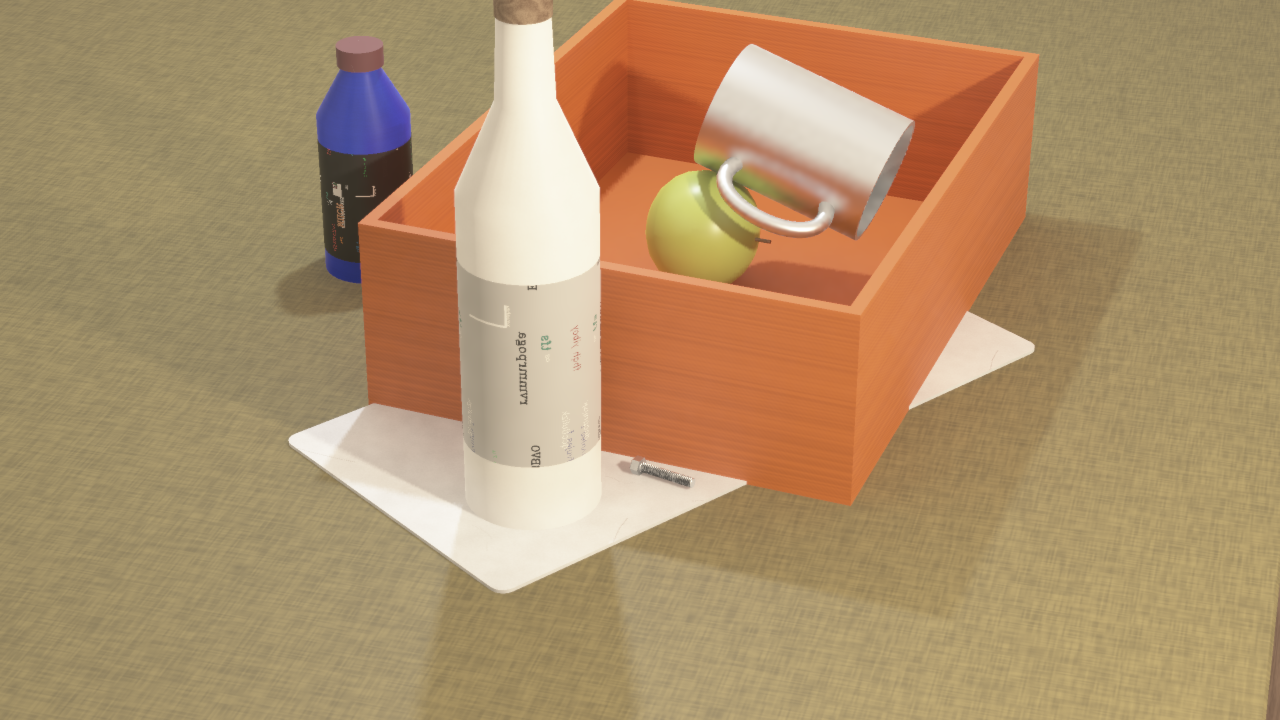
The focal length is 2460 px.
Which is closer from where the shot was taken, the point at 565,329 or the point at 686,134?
the point at 565,329

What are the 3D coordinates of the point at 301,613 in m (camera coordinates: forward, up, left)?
(1.278, -0.131, 0.176)

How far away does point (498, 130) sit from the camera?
1.25 meters

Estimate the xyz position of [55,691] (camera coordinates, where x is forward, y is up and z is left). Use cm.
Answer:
(121.9, -16.4, 28.9)

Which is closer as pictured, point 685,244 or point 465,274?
point 465,274

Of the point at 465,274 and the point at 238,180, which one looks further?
the point at 238,180

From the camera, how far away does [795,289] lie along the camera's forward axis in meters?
1.59

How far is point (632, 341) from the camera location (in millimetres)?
1375

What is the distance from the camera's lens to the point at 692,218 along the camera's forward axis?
154.5 centimetres

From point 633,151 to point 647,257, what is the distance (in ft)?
0.55

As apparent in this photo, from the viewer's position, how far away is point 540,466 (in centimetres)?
132.5

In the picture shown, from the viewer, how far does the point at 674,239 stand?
1.55 metres

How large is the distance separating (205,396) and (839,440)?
0.39 m

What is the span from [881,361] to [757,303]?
0.293ft

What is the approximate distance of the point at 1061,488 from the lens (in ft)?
4.55

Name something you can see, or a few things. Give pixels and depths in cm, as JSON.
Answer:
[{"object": "bottle", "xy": [529, 294], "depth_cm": 127.4}, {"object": "bolt", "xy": [659, 472], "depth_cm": 138.6}]

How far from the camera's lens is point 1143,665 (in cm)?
124.0
